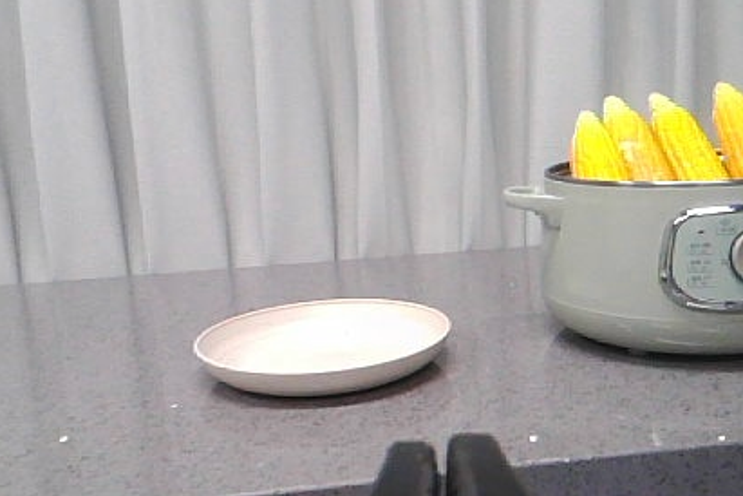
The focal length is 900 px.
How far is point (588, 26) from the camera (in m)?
1.078
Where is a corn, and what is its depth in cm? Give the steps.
Location: (675, 142)
Opposite edges: (661, 152), (704, 128)
Span in pixels = sqrt((704 - 661)^2 + (152 - 128)^2) = 49 px
Real span: about 4.3 cm
Depth = focal length * real span / span in pixels = 900 * 4.3 / 49 = 79.0 cm
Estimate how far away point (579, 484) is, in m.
0.511
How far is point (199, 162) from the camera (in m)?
1.064
